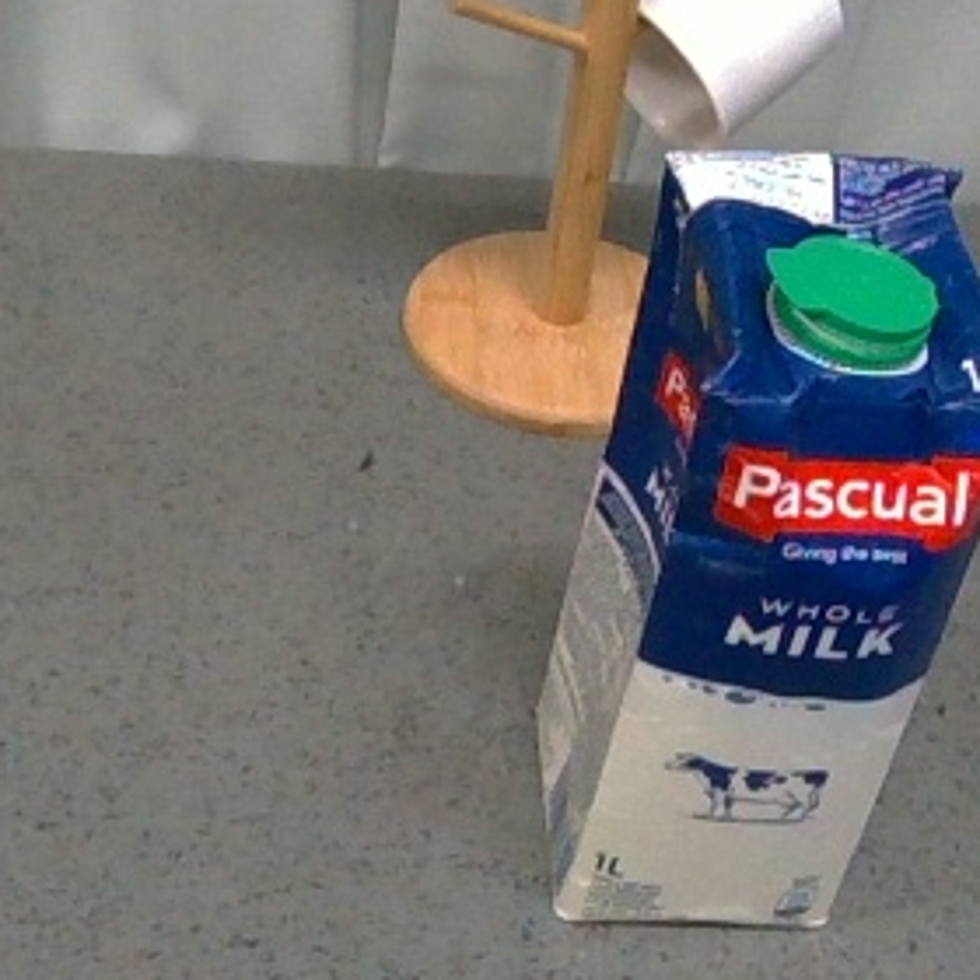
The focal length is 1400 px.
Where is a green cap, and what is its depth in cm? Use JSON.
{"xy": [859, 306], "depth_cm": 27.2}
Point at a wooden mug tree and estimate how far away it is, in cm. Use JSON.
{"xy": [516, 316], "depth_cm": 58.7}
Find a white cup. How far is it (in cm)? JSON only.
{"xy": [733, 15], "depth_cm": 50.8}
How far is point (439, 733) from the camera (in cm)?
42.4
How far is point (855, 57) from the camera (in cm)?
67.9
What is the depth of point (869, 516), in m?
0.279
